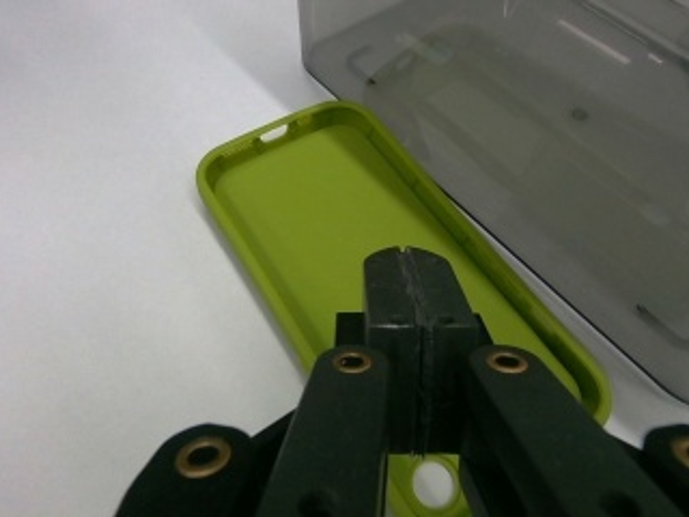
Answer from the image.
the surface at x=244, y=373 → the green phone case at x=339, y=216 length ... 67 mm
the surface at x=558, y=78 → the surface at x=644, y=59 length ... 53 mm
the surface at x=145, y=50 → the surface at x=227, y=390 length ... 169 mm
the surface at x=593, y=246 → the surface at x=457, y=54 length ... 119 mm
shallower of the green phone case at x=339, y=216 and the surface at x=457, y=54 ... the green phone case at x=339, y=216
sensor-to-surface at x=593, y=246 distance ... 169 mm
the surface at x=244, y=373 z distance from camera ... 148 mm
